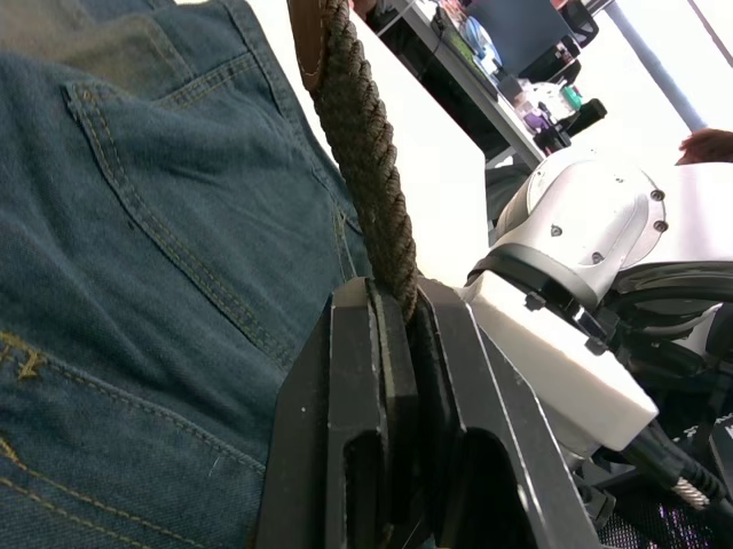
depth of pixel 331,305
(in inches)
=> 2.9 inches
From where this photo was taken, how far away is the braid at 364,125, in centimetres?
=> 7.4 centimetres
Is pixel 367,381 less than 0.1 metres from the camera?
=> yep
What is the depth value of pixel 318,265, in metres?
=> 0.289 metres
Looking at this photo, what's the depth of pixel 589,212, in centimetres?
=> 17.3 centimetres
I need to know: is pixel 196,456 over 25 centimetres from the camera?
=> nope
